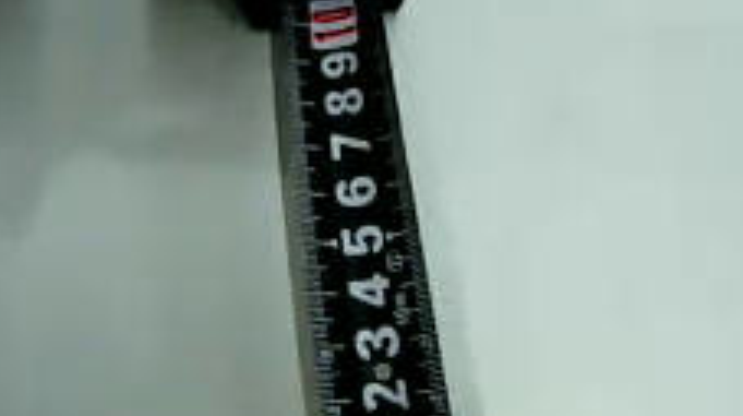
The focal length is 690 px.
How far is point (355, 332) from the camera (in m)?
0.115
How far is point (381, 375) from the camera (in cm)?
11.2
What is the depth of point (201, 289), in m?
0.143
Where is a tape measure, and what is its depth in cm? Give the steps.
Pixel: (368, 322)
Edges: (297, 265), (420, 244)
Size in pixels = sqrt((420 - 297)^2 + (265 - 244)^2) = 125 px
Physical size: about 2.2 cm
Depth = focal length * physical size / size in pixels = 690 * 2.2 / 125 = 12.1 cm
